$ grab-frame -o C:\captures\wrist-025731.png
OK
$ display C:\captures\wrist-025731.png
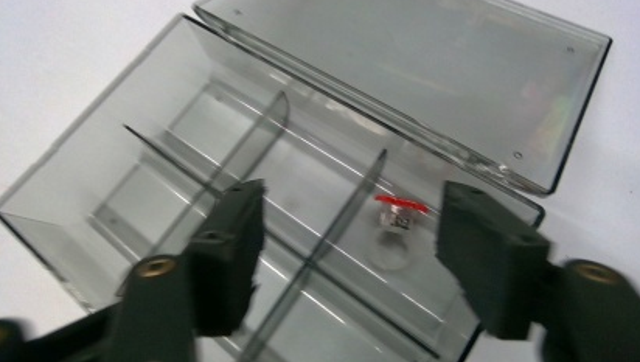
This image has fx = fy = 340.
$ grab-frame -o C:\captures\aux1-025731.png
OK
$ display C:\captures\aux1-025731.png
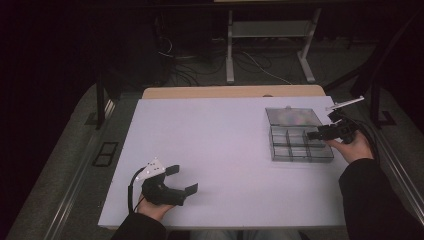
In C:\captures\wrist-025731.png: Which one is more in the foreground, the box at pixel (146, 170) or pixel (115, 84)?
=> pixel (115, 84)
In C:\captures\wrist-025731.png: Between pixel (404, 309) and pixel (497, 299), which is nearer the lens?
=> pixel (497, 299)
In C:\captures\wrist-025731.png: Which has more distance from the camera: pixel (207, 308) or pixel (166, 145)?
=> pixel (166, 145)
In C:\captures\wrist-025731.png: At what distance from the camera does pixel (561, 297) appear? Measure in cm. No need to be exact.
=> 6
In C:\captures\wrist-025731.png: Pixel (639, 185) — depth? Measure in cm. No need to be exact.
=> 16
